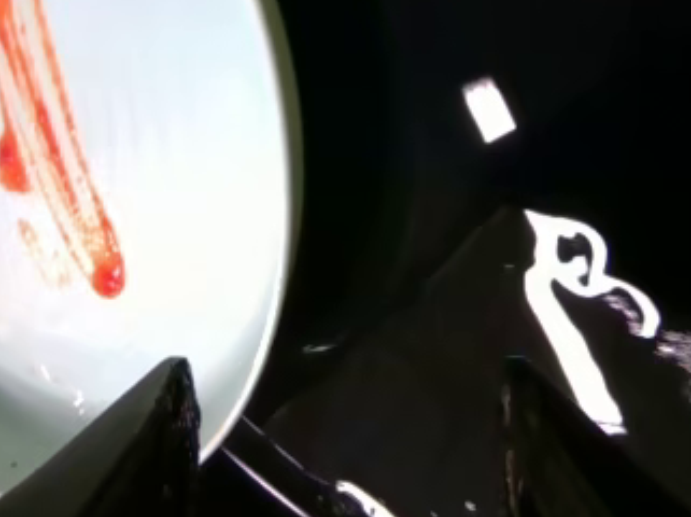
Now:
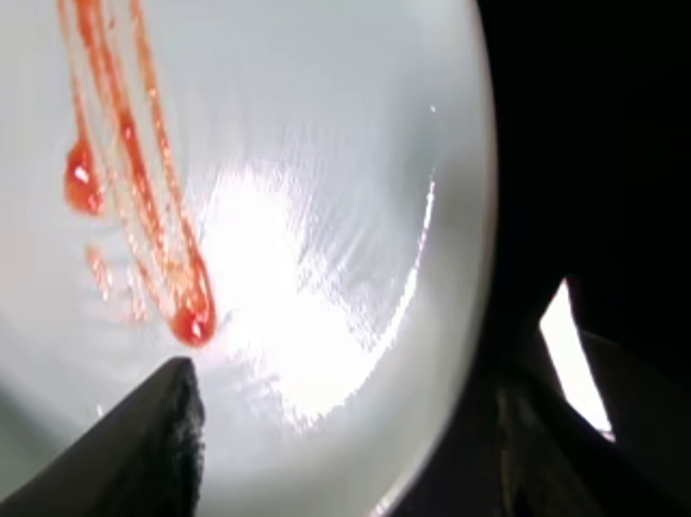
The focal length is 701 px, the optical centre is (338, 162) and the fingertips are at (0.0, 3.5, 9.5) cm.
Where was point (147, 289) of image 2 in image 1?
[70, 252]
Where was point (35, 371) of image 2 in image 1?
out of view
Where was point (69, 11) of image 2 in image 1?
out of view
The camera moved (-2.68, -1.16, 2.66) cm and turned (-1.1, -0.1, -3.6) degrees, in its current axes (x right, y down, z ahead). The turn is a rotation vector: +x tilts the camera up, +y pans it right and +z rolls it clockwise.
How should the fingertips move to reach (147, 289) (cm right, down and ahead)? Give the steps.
Match in image 1: (70, 252)
Lens distortion: small
Corrected for the turn = (70, 252) rotated by (1.1, 0.1, 3.6) degrees = (67, 221)
Parallax in x = 67 - 147 = -80 px
Pixels from centre = 67 - 338 = -271 px
Depth = (focal length * move right - pixels from centre * move ahead) / parallax = (701 * (-2.68) - (-271) * 2.66) / (-80) = (-1878.68 - (-720.86)) / (-80) = -1157.82 / (-80) = 14.5 cm
Right of the camera = (x - centre x) * depth / focal length = (147 - 338) * 14.5 / 701 = -4.0 cm
Down from the camera = (y - centre y) * depth / focal length = (289 - 162) * 14.5 / 701 = 2.6 cm
From the fingertips = (right, down, depth) - fingertips = (-4.0, 2.6, 14.5) - (0.0, 3.5, 9.5) = (-4.0, -0.9, 5.0) cm
Would the fingertips close on that exact spot? no
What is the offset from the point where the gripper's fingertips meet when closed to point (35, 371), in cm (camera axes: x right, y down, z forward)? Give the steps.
Match in image 1: out of view, so can't triangulate
Depth by eye ≈ 16.9 cm
Right of the camera = (x - centre x) * depth / focal length = (35 - 338) * 16.9 / 701 = -7.3 cm
Down from the camera = (y - centre y) * depth / focal length = (371 - 162) * 16.9 / 701 = 5.0 cm
From the fingertips = (right, down, depth) - fingertips = (-7.3, 5.0, 16.9) - (0.0, 3.5, 9.5) = (-7.3, 1.5, 7.4) cm
Would the fingertips close on that exact spot? no
